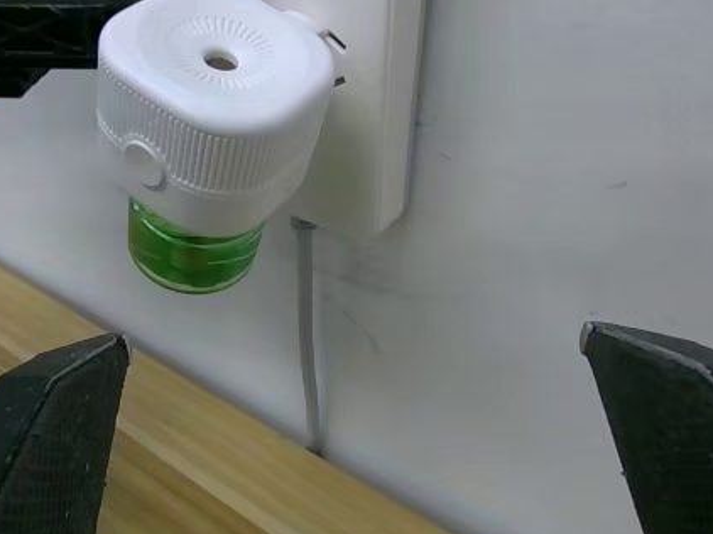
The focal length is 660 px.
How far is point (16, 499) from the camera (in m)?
0.07
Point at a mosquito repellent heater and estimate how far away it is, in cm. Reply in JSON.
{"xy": [212, 93], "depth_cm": 14.0}
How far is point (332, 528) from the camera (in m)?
0.34
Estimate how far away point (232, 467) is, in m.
0.38
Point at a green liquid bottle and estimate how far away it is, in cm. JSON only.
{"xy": [195, 242], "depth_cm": 17.1}
